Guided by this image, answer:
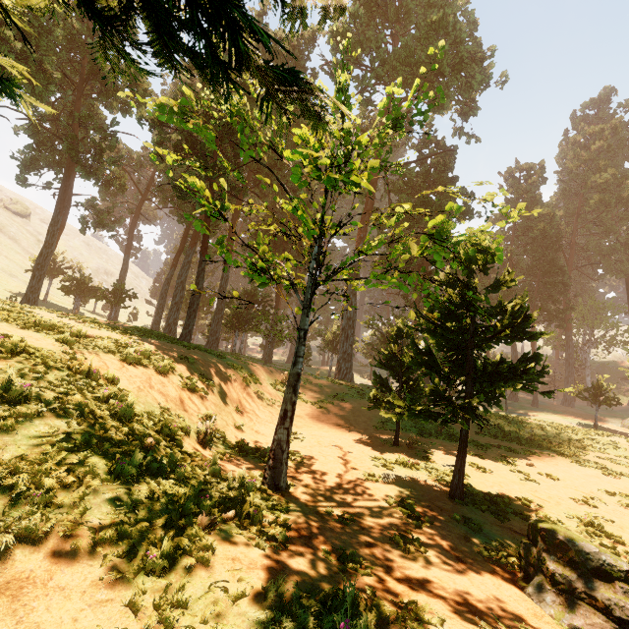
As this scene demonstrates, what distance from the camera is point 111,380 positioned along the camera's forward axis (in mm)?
8992

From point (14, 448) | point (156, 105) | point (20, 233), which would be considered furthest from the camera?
point (20, 233)

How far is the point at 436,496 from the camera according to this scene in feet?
32.8

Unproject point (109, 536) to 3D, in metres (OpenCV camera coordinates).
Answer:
(-2.92, 3.15, 4.48)

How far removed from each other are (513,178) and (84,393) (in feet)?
199

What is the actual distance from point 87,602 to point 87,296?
40.7 meters

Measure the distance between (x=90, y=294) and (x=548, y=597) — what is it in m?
43.9

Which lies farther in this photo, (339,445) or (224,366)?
(224,366)

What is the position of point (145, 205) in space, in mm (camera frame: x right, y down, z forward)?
(-33312, -21463, 62156)

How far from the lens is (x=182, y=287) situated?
30.2 meters

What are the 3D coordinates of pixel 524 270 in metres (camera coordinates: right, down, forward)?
(30.86, -6.43, 46.25)

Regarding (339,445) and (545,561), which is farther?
(339,445)

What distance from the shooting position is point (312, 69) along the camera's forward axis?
3634 centimetres

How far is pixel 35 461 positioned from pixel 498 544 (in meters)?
10.00

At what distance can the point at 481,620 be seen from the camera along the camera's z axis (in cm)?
470

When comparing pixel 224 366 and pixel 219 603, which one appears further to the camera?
pixel 224 366

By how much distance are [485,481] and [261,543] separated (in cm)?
1048

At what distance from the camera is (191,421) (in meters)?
11.1

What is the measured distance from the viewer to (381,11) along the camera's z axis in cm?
3066

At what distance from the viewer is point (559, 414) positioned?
3722 centimetres

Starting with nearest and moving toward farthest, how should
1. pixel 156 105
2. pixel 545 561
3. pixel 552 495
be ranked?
pixel 545 561, pixel 156 105, pixel 552 495

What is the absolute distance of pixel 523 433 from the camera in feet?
76.8

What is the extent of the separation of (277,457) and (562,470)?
15.4 meters
